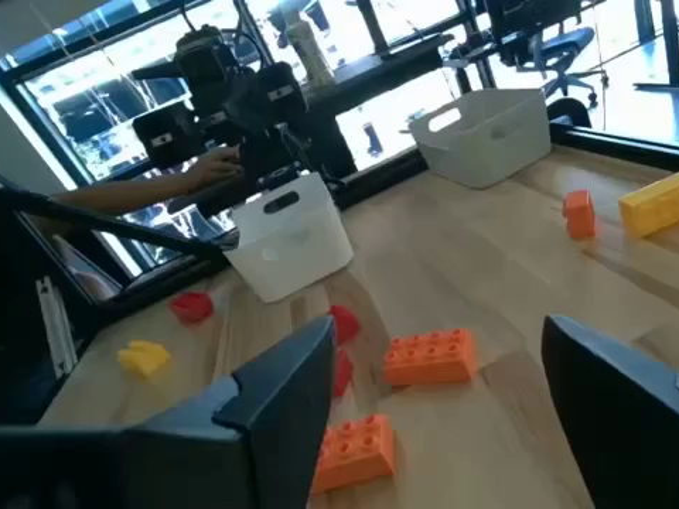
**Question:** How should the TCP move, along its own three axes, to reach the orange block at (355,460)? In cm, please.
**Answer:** Left by 3.7 centimetres, down by 15.3 centimetres and forward by 11.5 centimetres.

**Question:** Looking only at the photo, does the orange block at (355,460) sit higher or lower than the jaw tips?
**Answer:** Lower.

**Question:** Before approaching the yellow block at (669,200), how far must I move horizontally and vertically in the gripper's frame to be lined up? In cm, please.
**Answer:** Right by 20.6 centimetres and down by 3.1 centimetres.

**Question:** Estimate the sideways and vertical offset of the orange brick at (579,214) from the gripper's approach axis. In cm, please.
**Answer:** Right by 14.8 centimetres and down by 5.2 centimetres.

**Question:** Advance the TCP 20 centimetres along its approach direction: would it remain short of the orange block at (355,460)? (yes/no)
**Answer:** No.

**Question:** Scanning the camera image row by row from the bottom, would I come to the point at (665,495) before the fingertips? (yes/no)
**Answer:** Yes.

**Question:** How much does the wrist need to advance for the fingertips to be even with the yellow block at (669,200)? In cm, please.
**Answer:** 26.4 centimetres.

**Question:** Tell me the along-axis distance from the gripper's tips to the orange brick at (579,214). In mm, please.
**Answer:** 297 millimetres.

